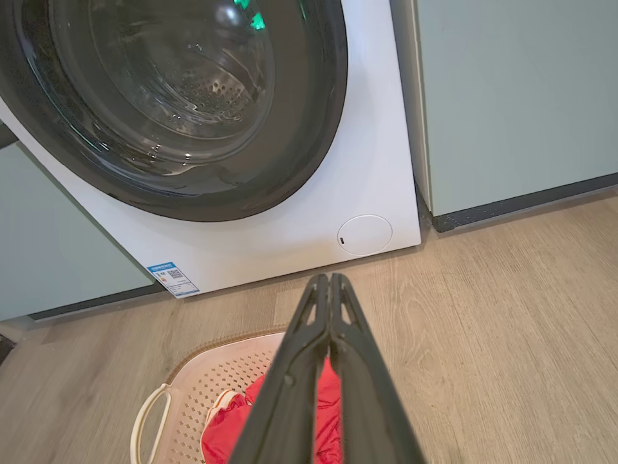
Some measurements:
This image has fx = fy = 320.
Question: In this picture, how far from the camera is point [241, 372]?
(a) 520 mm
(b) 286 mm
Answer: a

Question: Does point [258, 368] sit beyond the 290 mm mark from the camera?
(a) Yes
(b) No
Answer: a

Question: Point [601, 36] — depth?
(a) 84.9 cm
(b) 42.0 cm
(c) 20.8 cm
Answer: b

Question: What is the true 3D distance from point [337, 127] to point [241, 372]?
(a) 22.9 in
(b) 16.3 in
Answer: b

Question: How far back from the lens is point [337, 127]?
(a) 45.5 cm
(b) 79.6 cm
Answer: a

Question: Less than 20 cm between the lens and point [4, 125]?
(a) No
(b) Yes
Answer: a

